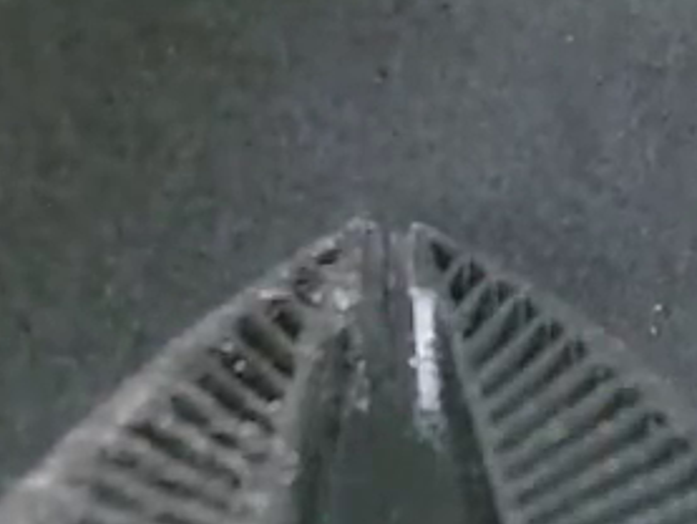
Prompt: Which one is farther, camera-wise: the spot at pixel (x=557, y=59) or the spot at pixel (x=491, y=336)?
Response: The more distant is the spot at pixel (x=557, y=59).

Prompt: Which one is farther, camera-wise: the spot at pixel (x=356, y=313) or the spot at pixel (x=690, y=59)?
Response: The more distant is the spot at pixel (x=690, y=59).

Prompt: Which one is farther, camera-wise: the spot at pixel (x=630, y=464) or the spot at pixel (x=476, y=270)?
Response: The more distant is the spot at pixel (x=476, y=270).

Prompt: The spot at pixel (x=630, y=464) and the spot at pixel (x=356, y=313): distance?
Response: Estimated: 1.5 inches.

